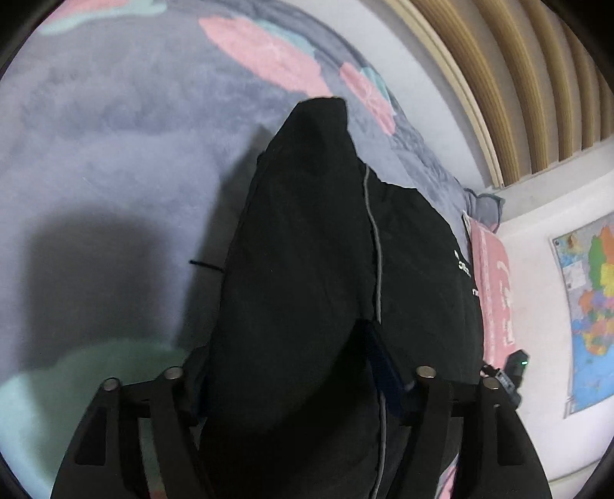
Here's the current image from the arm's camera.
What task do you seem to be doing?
Handling or folding clothing on a bed
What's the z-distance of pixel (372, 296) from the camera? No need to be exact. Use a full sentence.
From the viewpoint of this photo, pixel (372, 296) is 5 inches away.
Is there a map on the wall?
Yes, a colourful map is partly visible on the wall at the right.
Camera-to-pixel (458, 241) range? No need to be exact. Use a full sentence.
In this image, the depth of pixel (458, 241) is roughly 27 inches.
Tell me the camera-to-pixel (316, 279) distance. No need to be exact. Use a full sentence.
Along the camera's viewing axis, pixel (316, 279) is 4 inches out.
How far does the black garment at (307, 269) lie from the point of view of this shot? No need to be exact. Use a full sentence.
From where the picture was taken, the black garment at (307, 269) is about 4 inches away.
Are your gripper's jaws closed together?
No, they are apart.
